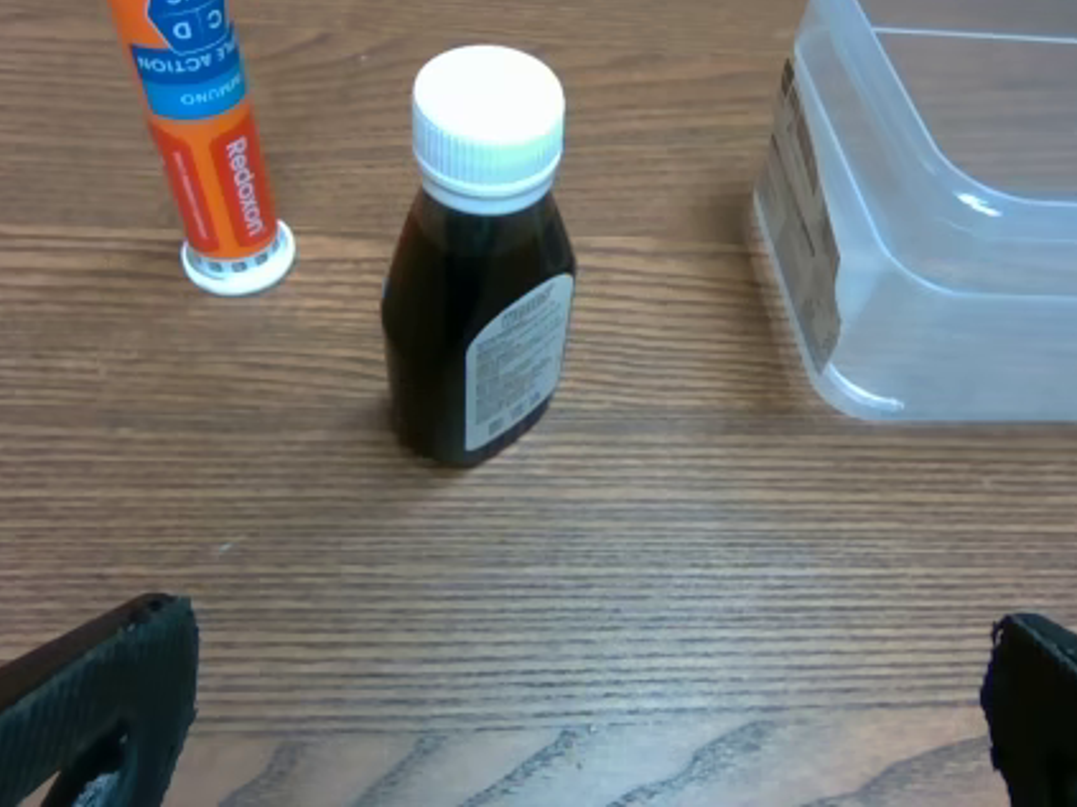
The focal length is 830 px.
In camera-relative terms, what left/right, up/down and forward/back movement carries the orange tube at (x=192, y=31) to the position of the white cap at (x=487, y=98)? [centimeters] Use signs: + is right and up and forward. Answer in JSON. Answer: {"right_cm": 7.4, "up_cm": -2.7, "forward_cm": -3.6}
Is the gripper opening of 1.2 cm too narrow to fit around the white cap at (x=487, y=98)? Answer in JSON. Answer: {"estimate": true}
